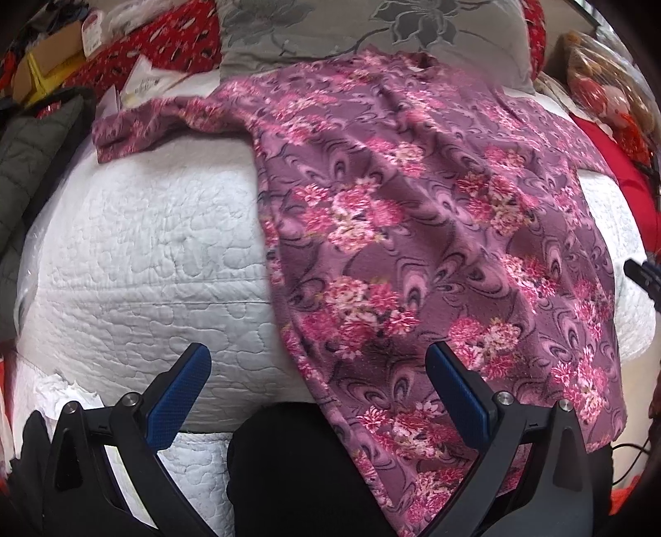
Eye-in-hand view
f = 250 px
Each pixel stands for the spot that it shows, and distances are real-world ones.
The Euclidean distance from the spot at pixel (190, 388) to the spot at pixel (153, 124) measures 29 centimetres.
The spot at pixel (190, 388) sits 8 centimetres from the camera.
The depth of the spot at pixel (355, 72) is 26 centimetres.
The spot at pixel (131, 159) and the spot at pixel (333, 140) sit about 25 centimetres from each other.
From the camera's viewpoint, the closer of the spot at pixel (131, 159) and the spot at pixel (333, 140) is the spot at pixel (333, 140).
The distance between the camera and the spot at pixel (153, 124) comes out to 21 centimetres.
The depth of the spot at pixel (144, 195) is 20 centimetres.
